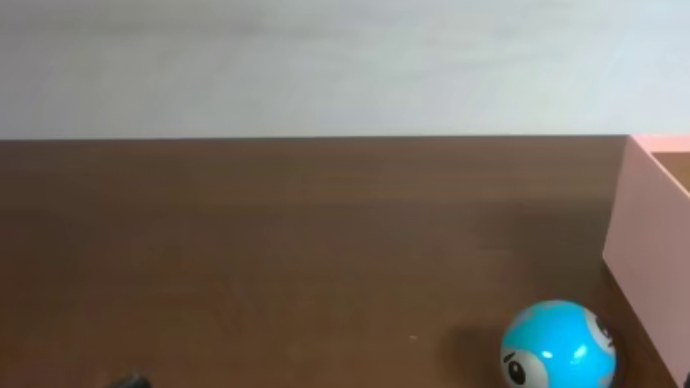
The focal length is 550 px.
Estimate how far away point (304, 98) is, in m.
0.600
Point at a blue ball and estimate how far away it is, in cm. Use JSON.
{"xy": [559, 356], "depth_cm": 26.4}
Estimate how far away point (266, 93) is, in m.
0.596
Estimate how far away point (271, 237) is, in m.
0.440
